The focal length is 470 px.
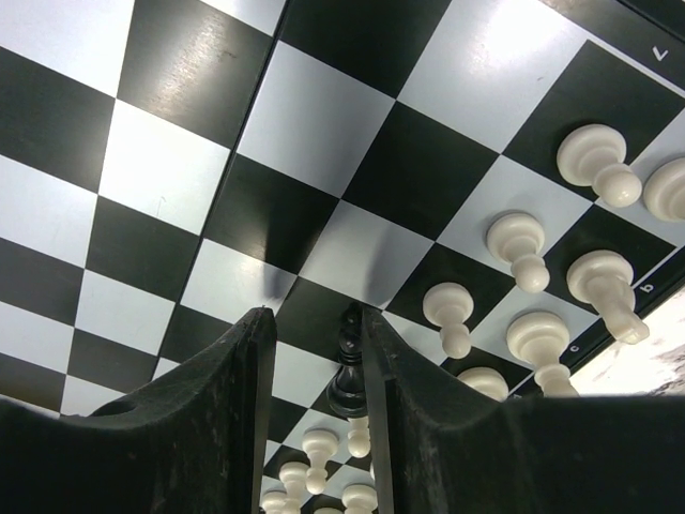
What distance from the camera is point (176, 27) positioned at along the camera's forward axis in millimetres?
109

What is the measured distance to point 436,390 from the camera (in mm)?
81

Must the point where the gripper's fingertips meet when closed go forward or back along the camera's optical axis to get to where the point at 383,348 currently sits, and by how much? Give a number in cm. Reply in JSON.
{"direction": "back", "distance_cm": 4.4}

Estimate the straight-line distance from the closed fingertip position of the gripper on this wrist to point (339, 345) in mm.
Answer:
24

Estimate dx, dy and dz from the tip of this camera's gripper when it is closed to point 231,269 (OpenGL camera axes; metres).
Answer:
(-0.028, 0.016, -0.002)

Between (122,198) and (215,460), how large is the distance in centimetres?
9.1

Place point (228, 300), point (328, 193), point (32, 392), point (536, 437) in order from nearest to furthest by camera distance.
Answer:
point (536, 437) → point (328, 193) → point (228, 300) → point (32, 392)

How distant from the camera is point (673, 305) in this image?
0.563 ft

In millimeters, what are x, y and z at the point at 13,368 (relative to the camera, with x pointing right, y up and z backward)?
(-137, -47, -188)

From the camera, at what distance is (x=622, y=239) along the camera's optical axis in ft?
0.446

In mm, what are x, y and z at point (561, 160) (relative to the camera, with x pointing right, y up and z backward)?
(56, 25, -119)

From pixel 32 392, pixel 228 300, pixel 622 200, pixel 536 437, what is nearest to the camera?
pixel 536 437

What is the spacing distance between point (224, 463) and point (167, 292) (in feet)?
0.297

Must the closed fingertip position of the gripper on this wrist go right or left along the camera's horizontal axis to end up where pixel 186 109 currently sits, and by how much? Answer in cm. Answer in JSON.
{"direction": "left", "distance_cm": 3.2}

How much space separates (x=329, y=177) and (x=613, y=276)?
0.085 metres

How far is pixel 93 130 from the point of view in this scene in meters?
0.124

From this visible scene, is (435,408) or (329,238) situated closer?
(435,408)

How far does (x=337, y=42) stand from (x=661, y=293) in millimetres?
125

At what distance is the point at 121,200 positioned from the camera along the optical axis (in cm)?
13.7

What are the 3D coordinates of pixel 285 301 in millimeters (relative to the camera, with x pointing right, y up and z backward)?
(-20, -15, -158)

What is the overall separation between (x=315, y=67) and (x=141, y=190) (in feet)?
0.205

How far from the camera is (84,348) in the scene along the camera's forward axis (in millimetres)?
178

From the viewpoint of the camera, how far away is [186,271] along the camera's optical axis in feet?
0.500

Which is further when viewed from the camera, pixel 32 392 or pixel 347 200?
pixel 32 392

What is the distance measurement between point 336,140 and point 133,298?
93mm

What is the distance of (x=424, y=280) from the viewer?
149 mm
